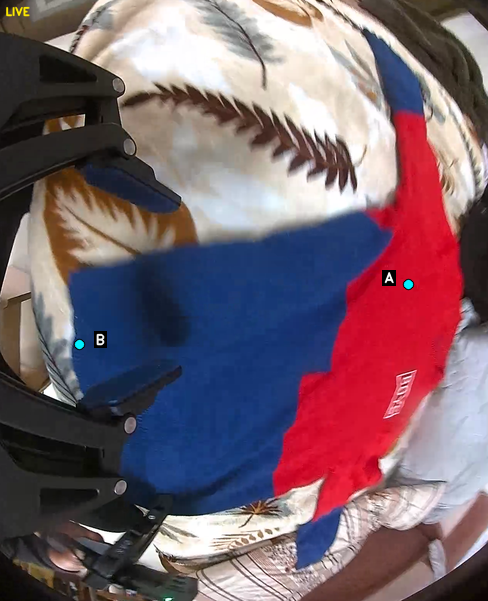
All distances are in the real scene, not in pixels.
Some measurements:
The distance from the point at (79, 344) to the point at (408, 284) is 33.6 cm.
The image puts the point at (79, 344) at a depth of 13.9 cm.
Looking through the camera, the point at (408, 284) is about 23.6 cm away.
